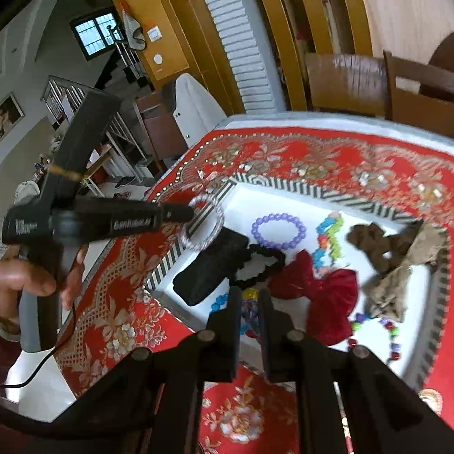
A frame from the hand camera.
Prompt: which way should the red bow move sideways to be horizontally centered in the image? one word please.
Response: left

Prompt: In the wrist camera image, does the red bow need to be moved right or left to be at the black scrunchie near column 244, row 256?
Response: left

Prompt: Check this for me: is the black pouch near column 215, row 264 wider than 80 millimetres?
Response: no

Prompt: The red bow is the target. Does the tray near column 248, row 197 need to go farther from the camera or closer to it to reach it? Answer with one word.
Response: closer

